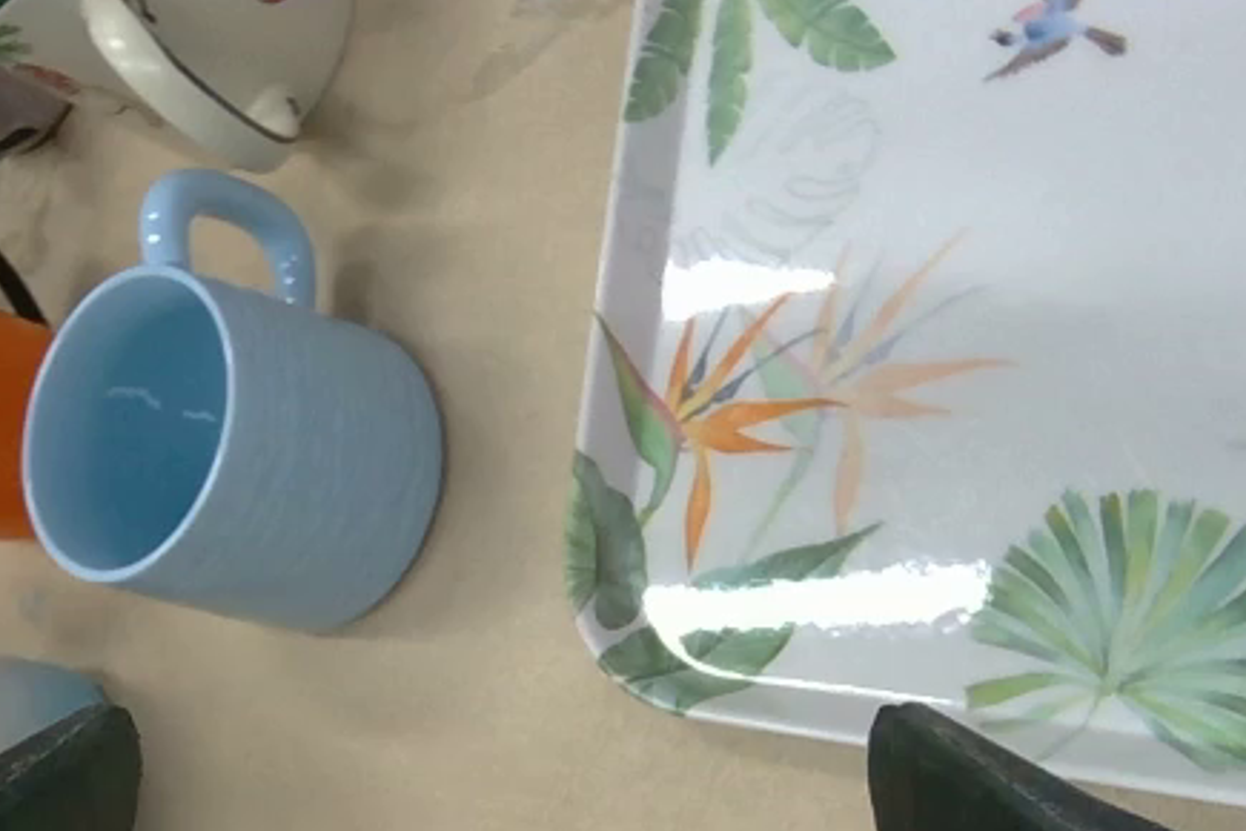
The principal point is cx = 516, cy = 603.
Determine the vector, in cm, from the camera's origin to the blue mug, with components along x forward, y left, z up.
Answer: 32.2, 7.2, 4.6
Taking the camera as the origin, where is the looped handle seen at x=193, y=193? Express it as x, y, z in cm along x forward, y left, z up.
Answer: 36.9, 9.6, 12.1
